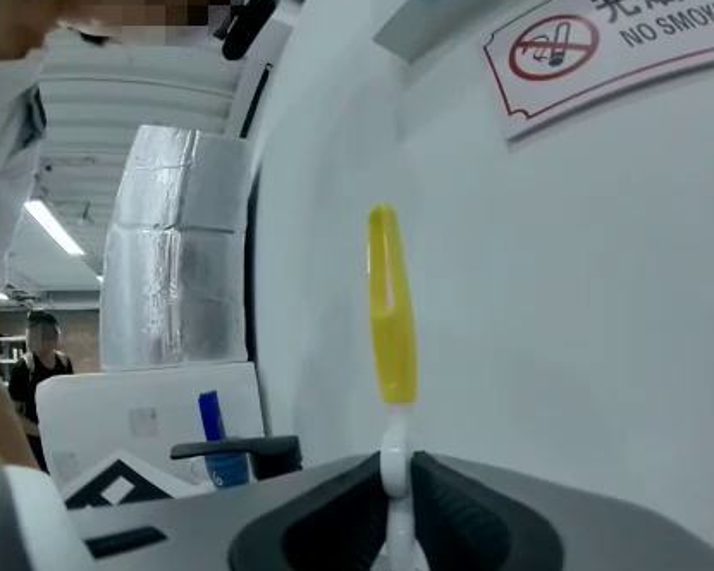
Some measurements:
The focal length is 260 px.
(1) Tell me if the brush at pixel (391, 306) is beyond 7.9 cm from the camera. (Y/N)
Solution: Y
(2) the depth at point (510, 276)?
Solution: 13.6 cm
(3) I'd like the distance from the camera to point (317, 205).
Solution: 38.9 cm
(4) Looking at this photo, is point (479, 392) or point (332, 327) farther from where the picture was taken?
Solution: point (332, 327)
(5) Out of point (276, 112) and point (196, 368), which is closer in?
Solution: point (196, 368)
